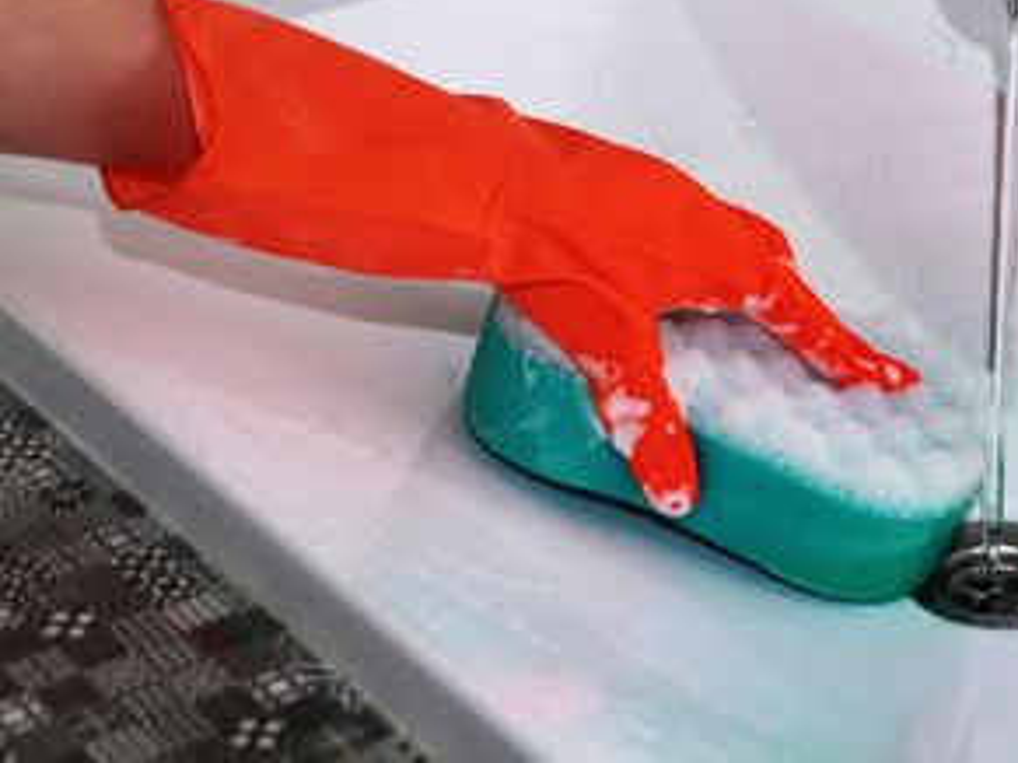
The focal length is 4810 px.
The camera depth at the drain cover is 163 centimeters.
The estimated depth of the sponge at column 757, row 449 from the camera is 155 centimeters.
The depth of the spot at column 533, row 145 is 162 centimeters.
Looking through the camera, the red rubber glove is about 159 centimeters away.
The real-world distance between the drain cover at column 1009, row 579 and the sponge at column 757, row 449 is approximately 12 centimeters.
A string stretched from the spot at column 729, row 411 to the red rubber glove at column 481, row 215 would measure 11 centimeters.
The distance between the camera and the spot at column 729, row 411 comes out to 156 centimeters.
